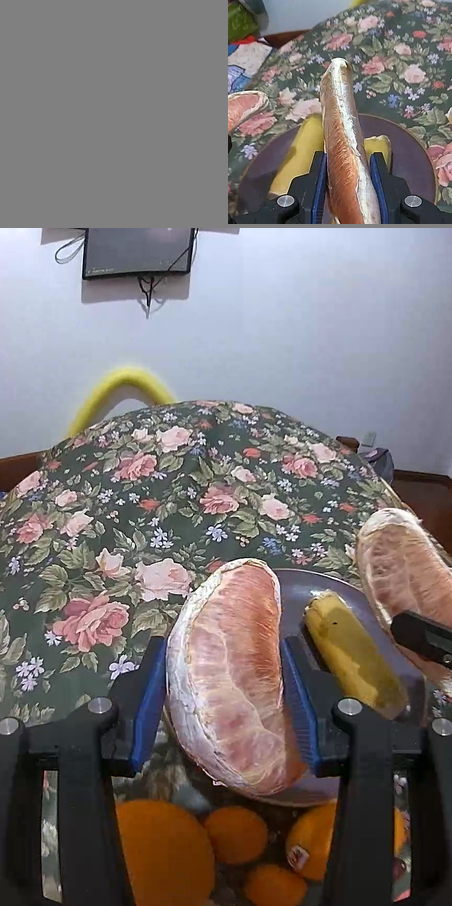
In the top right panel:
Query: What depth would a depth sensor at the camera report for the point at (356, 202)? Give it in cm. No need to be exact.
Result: 8 centimetres
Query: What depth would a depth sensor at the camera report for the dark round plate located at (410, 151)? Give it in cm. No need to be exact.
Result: 21 centimetres
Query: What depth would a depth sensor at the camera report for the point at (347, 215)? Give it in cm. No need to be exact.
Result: 8 centimetres
